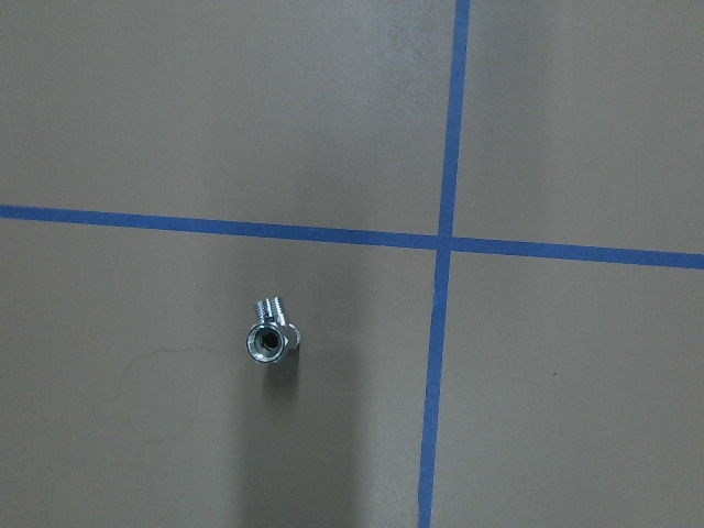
The scene depth at the surface at (250, 431) is 0.365 m.
The distance from the camera to the surface at (22, 67) is 0.391 m.
In this image, the depth of the surface at (244, 429) is roughly 0.366 m.
Looking through the camera, the surface at (270, 161) is about 0.370 m away.
The surface at (681, 127) has a depth from the camera of 0.343 m.
